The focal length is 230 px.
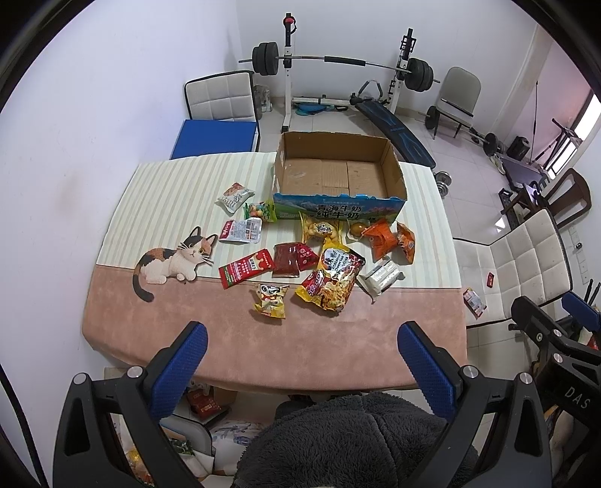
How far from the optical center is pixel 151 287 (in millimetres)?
529

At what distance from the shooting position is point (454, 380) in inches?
2.48

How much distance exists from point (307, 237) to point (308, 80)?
1.95m

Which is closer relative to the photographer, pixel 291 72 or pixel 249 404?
pixel 249 404

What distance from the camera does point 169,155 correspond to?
3.157ft

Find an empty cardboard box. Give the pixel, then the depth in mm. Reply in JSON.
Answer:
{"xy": [338, 176], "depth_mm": 662}

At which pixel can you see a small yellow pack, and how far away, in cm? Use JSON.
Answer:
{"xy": [269, 300], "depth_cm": 48.3}

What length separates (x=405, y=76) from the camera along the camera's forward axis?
134.3 cm

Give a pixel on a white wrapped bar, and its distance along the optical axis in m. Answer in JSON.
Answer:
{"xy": [381, 276], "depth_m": 0.508}

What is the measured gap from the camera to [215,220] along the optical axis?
0.61m

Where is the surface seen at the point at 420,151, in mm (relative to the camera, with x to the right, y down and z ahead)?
(962, -819, 1557)

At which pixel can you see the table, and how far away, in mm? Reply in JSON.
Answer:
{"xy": [225, 337], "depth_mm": 479}

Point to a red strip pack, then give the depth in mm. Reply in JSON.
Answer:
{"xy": [245, 268], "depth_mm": 541}

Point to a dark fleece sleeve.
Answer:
(356, 443)

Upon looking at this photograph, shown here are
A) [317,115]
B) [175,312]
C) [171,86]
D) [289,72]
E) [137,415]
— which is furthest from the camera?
[317,115]

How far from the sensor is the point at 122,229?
610 millimetres

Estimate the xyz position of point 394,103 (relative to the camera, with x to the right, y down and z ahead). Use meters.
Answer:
(0.853, -1.361, 1.655)

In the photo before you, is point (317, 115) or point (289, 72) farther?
point (317, 115)

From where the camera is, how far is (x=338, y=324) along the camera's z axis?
0.49 meters

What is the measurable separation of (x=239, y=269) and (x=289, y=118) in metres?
1.81

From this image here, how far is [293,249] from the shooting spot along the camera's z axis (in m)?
0.56

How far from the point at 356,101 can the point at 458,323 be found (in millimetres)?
1983

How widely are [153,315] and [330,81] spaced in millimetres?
2232
